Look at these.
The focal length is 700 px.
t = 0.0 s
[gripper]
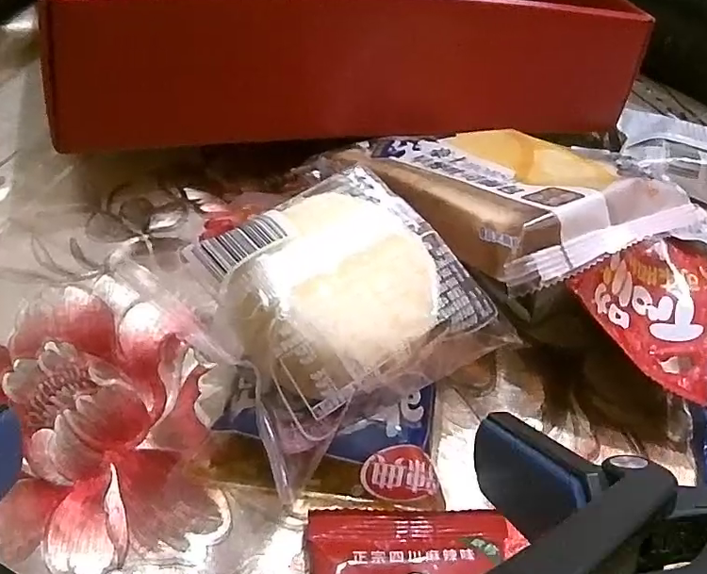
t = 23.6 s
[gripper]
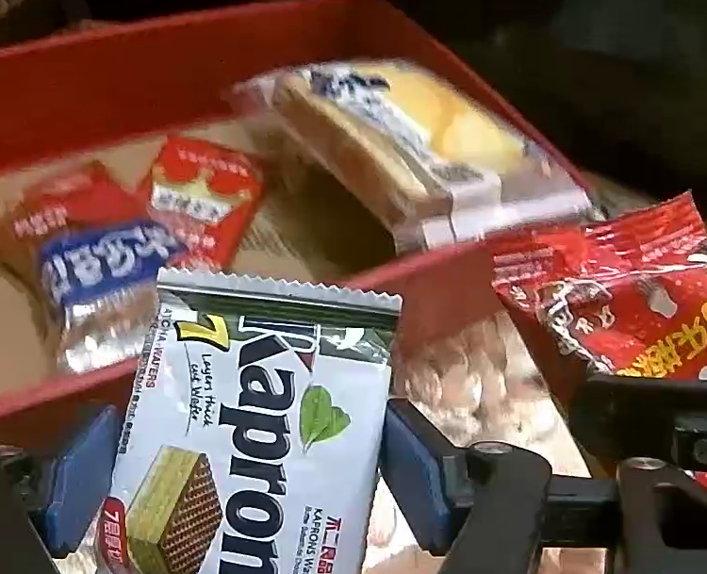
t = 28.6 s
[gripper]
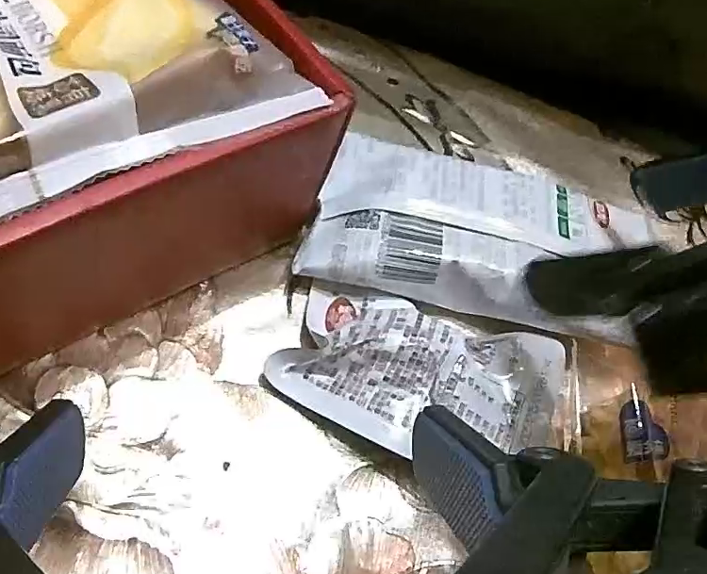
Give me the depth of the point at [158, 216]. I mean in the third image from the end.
The camera's distance to the point at [158, 216] comes out to 28.5 centimeters.

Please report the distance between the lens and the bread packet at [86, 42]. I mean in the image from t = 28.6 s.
The distance between the lens and the bread packet at [86, 42] is 16.4 centimeters.

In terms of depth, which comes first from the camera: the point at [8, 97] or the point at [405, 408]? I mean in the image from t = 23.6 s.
Checking the point at [8, 97] against the point at [405, 408], the one with less depth is the point at [405, 408].

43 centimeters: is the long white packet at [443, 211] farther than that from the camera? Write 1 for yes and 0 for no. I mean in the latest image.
0

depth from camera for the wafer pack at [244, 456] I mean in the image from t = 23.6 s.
The wafer pack at [244, 456] has a depth from the camera of 14.2 centimeters.

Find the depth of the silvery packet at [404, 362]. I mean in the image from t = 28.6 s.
The silvery packet at [404, 362] has a depth from the camera of 21.6 centimeters.

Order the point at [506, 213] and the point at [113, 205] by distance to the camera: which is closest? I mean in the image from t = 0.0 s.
Comparing how far the point at [506, 213] and the point at [113, 205] are from the camera, the nearer is the point at [506, 213].

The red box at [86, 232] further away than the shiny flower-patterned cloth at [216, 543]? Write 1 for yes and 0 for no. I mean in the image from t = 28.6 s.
0

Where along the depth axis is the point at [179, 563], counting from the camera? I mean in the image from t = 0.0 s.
The distance from the camera to the point at [179, 563] is 19.8 centimeters.

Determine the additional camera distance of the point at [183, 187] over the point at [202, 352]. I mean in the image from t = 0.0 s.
Measured from the camera, the point at [183, 187] sits behind the point at [202, 352] by 5.1 centimeters.

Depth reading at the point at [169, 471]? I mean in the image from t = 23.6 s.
The point at [169, 471] sits 14.0 centimeters from the camera.

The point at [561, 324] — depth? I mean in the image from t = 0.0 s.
The estimated depth of the point at [561, 324] from the camera is 27.2 centimeters.

